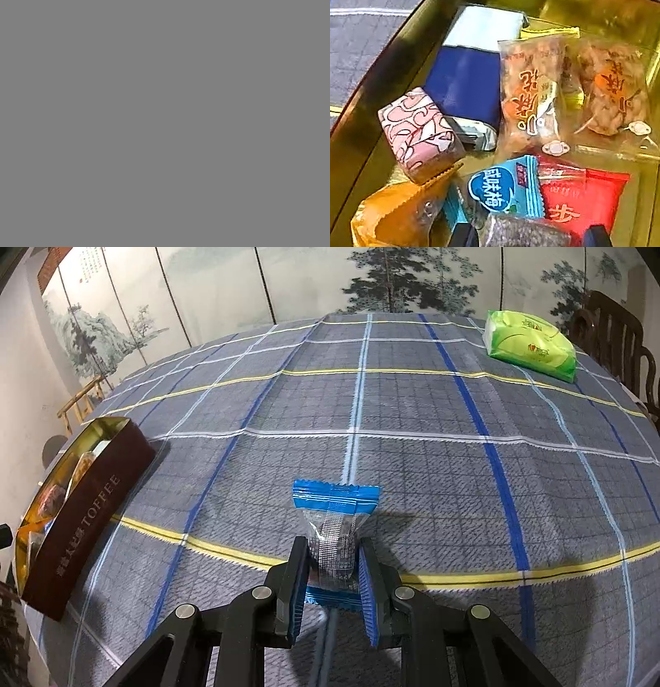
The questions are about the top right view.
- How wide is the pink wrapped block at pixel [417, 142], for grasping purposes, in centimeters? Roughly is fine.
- Roughly 3 centimeters.
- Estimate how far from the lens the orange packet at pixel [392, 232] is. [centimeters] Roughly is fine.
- Roughly 17 centimeters.
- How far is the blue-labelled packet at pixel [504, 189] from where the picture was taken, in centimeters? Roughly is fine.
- Roughly 19 centimeters.
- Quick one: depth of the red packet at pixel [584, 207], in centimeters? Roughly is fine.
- Roughly 20 centimeters.
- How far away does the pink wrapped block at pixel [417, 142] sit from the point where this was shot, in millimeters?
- Roughly 185 millimeters.
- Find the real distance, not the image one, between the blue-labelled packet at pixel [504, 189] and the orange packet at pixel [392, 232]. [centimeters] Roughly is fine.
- Roughly 6 centimeters.
